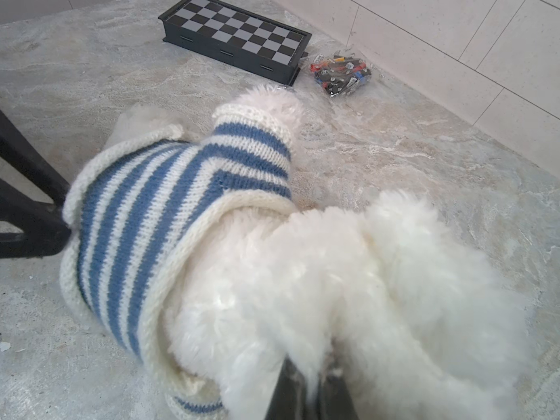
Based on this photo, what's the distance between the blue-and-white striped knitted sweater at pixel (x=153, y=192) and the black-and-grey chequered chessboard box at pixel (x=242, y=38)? approximately 45.0 cm
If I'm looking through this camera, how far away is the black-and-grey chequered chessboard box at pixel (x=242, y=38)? approximately 48.4 cm
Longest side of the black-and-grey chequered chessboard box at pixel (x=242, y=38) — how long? approximately 25.0 cm
